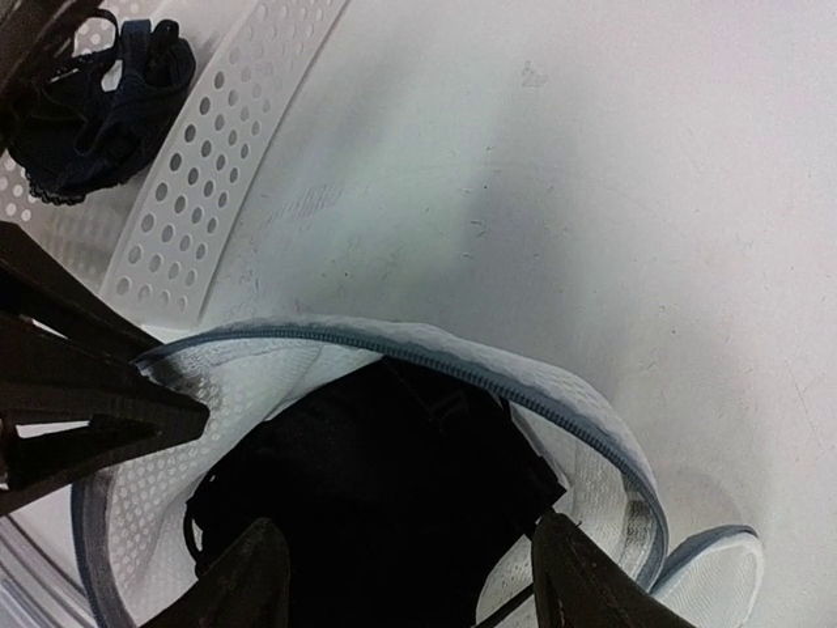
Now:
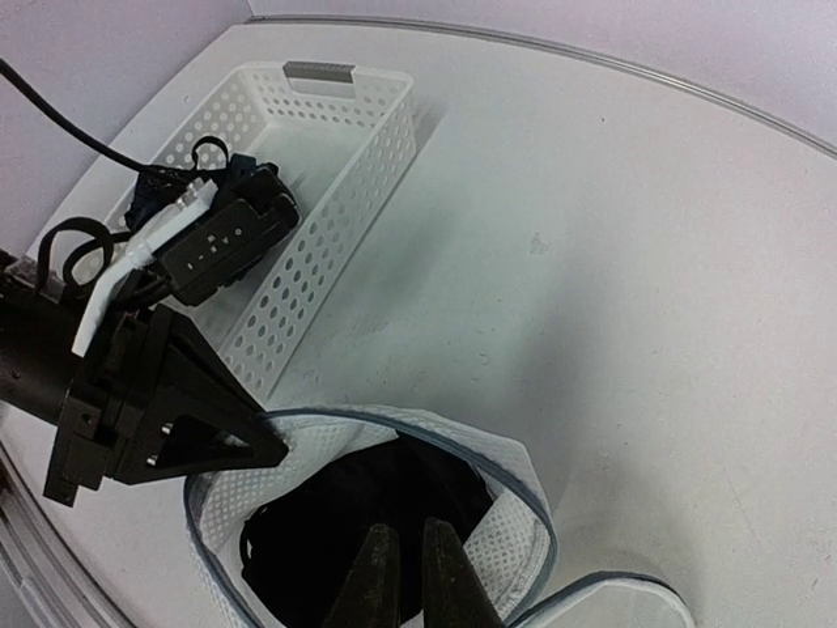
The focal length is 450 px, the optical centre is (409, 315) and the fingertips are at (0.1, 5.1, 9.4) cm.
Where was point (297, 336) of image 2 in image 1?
[224, 231]
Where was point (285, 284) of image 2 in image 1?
[190, 162]
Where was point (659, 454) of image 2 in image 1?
[714, 343]
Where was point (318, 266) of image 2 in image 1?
[236, 132]
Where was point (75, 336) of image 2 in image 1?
out of view
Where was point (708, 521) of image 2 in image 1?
[770, 426]
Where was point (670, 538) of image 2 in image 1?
[730, 449]
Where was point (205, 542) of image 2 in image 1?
[113, 572]
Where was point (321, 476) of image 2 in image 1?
[277, 427]
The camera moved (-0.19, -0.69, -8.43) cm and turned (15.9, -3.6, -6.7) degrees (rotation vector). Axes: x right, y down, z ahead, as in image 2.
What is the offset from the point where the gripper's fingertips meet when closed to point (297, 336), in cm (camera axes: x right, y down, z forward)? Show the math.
In image 1: (224, 231)
Lens distortion: too large to triangulate
Depth by eye ≈ 32.7 cm
Right of the camera ≈ -8.3 cm
Down from the camera ≈ 1.6 cm
From the fingertips = (right, down, depth) − fingertips = (-8.3, 1.6, 32.7) − (0.1, 5.1, 9.4) = (-8.4, -3.5, 23.3) cm
Between the fingers? no
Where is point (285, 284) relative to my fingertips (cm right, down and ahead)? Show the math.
In image 1: (190, 162)
Lens distortion: too large to triangulate
Depth by eye ≈ 28.5 cm
Right of the camera ≈ -8.0 cm
Down from the camera ≈ -2.0 cm
From the fingertips = (right, down, depth) − fingertips = (-8.0, -2.0, 28.5) − (0.1, 5.1, 9.4) = (-8.1, -7.1, 19.1) cm
Between the fingers? no
